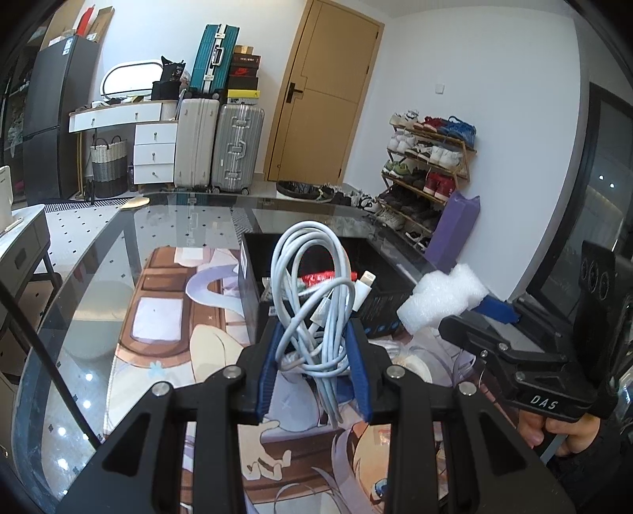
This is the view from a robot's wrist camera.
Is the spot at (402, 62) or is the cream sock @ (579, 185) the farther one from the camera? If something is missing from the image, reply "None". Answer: None
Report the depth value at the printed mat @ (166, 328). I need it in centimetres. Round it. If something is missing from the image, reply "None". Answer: Roughly 21 centimetres
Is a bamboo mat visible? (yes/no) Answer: No
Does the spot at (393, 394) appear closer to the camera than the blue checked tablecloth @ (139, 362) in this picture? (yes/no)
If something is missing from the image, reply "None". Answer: None
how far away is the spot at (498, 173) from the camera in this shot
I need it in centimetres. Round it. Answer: Roughly 119 centimetres
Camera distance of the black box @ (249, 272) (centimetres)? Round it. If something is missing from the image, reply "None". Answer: Roughly 22 centimetres
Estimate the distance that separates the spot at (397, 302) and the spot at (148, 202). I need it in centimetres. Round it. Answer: Roughly 55 centimetres
